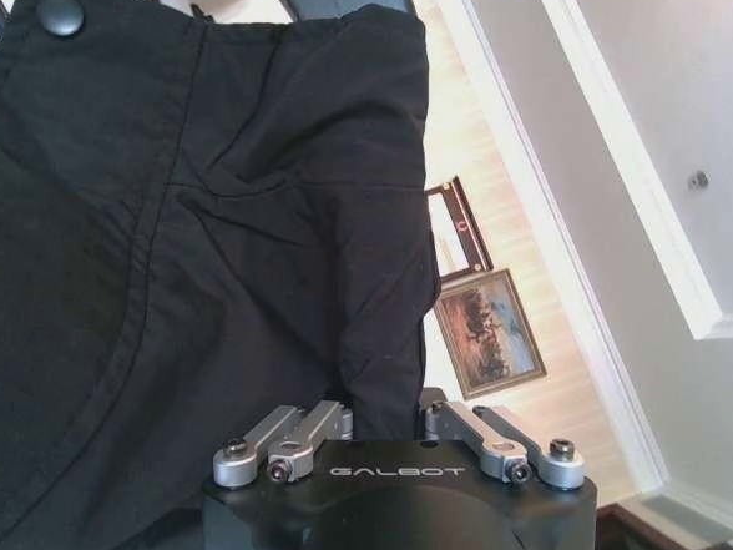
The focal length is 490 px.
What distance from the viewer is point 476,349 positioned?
3.567m

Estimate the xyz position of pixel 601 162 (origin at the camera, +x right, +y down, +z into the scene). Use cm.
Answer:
(137.4, -65.7, 288.1)

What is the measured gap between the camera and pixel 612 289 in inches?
128.68

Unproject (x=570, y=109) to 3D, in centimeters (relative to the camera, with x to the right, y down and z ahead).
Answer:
(125.1, -102.0, 302.7)

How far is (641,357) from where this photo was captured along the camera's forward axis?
318.7cm

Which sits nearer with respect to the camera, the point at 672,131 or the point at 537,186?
the point at 672,131

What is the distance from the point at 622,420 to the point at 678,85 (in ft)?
7.428

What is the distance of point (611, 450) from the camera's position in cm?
341.2

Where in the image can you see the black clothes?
(151, 231)

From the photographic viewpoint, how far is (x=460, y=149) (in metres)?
3.850

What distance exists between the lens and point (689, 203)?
96.54 inches

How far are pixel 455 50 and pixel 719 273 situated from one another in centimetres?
261.8

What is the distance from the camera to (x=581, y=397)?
3.485 m

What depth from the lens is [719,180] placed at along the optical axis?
2213 millimetres

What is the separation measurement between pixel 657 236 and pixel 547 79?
48.96 inches

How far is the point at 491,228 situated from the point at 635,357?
1321mm

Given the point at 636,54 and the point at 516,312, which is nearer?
the point at 636,54
